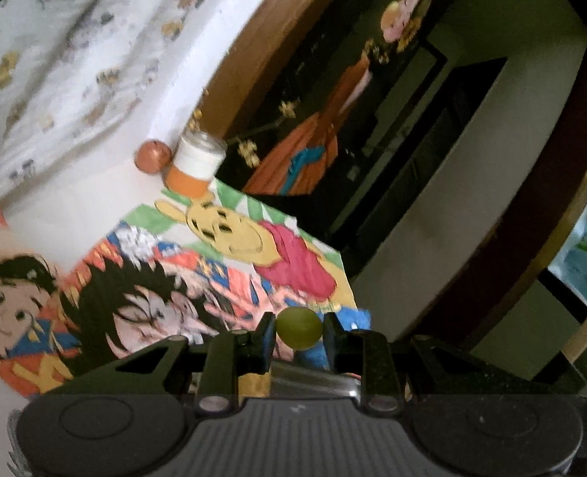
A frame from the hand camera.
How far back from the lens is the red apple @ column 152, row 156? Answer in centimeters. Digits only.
44.5
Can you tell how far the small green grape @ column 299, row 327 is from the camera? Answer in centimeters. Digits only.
15.0
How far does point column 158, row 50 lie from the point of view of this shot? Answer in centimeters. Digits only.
29.6
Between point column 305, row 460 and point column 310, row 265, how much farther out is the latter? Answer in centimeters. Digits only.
47.6
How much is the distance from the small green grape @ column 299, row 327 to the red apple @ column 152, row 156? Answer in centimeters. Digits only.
42.9
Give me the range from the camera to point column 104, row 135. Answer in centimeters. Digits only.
34.9
